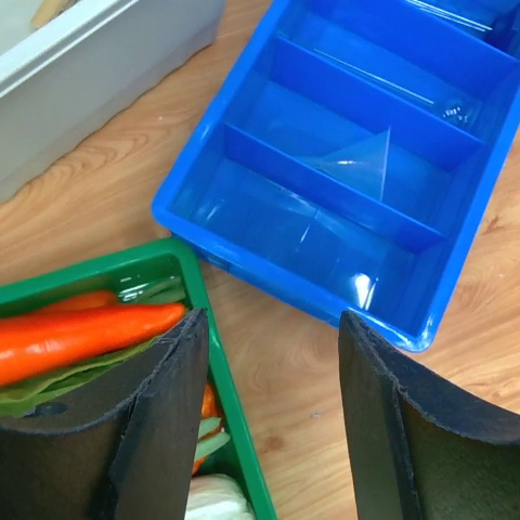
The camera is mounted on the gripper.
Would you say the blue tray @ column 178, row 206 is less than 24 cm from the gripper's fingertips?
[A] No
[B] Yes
[B]
